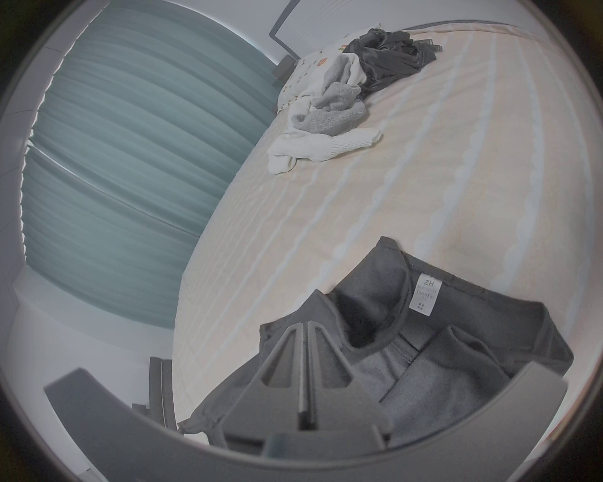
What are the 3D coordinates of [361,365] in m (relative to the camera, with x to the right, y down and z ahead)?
(0.056, 0.116, 0.124)

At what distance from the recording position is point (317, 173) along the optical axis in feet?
0.981

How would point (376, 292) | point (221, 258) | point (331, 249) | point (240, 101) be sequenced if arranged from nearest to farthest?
point (376, 292)
point (331, 249)
point (221, 258)
point (240, 101)

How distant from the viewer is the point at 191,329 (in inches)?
20.88

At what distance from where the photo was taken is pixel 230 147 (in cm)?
119.4

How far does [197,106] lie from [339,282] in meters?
1.588

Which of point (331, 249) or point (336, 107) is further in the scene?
point (336, 107)

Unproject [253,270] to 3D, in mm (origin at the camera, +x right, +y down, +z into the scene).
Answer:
(-98, 61, 330)

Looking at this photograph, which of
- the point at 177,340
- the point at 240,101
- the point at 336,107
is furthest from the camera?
the point at 240,101

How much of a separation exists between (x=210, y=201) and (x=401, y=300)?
1.556 metres

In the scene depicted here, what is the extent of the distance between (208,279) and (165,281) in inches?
58.76

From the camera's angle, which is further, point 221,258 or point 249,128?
point 249,128

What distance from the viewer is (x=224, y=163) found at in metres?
1.232

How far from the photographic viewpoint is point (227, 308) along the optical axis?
357 millimetres

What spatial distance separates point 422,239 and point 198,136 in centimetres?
154.9

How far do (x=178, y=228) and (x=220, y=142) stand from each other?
0.859 metres

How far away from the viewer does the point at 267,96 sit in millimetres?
1120

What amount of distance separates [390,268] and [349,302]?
0.177 feet

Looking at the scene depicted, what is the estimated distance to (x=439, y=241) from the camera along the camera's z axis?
4.75 inches

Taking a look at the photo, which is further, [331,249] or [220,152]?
[220,152]

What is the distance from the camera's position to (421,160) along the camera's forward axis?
0.508 feet

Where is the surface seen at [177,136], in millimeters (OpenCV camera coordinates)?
(-981, -830, 953)

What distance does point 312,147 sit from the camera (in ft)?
0.916
